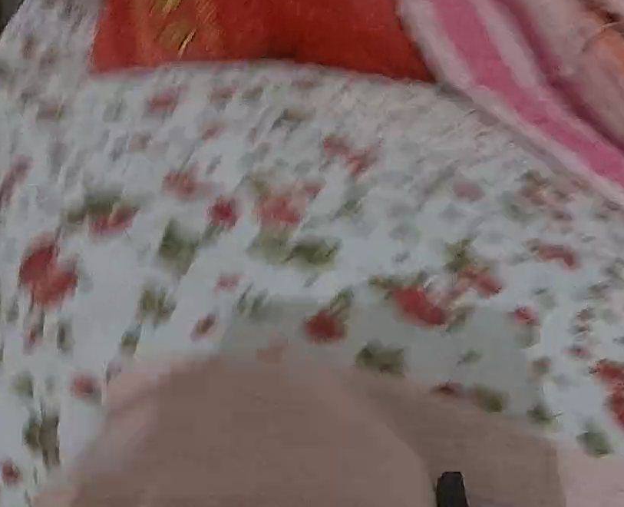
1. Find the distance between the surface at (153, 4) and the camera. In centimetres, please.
35.7 cm
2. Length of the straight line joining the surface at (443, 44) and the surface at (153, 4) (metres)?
0.282 m
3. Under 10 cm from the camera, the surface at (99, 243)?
no
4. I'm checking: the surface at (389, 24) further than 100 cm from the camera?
no
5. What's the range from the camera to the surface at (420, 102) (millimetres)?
382 mm
